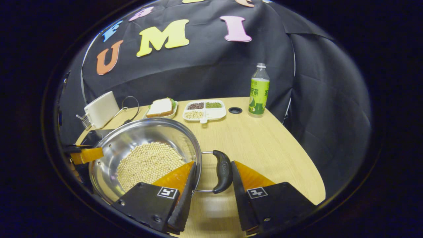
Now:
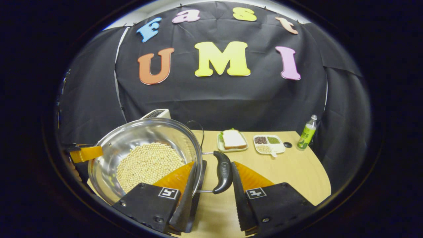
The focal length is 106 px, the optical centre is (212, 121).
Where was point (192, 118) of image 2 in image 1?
[137, 97]
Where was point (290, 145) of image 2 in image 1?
[239, 111]
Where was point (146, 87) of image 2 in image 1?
[101, 77]
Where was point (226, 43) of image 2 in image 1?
[168, 23]
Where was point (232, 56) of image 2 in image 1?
[171, 32]
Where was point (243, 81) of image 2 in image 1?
[181, 51]
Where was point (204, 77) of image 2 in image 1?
[145, 56]
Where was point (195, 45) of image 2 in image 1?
[140, 32]
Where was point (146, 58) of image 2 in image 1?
[102, 54]
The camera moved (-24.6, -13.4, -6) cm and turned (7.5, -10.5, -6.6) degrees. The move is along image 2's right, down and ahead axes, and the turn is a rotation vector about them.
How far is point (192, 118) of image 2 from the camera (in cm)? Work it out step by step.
In image 1: (137, 97)
Lens distortion: too large to triangulate
Depth by eye ≈ 77.5 cm
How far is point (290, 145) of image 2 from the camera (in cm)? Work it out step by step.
In image 1: (239, 111)
Lens distortion: too large to triangulate
Depth by eye ≈ 46.4 cm
